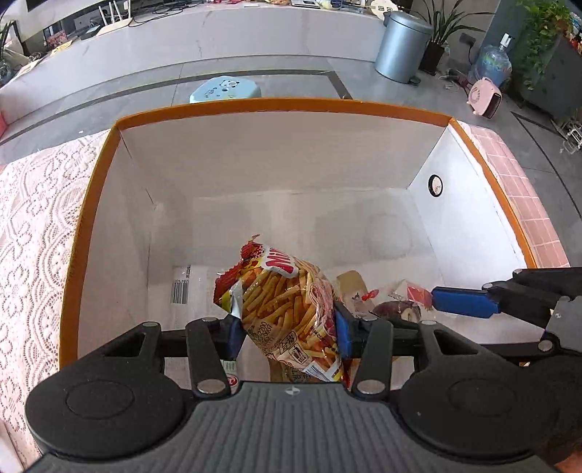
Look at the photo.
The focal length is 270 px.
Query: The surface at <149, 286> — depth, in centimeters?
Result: Approximately 21cm.
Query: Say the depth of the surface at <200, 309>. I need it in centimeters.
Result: Approximately 20cm.
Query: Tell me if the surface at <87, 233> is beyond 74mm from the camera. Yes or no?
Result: Yes.
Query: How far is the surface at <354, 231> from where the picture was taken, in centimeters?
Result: Approximately 26cm.
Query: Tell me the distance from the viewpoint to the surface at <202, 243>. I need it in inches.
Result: Approximately 9in.
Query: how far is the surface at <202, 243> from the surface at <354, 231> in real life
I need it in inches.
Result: Approximately 6in.
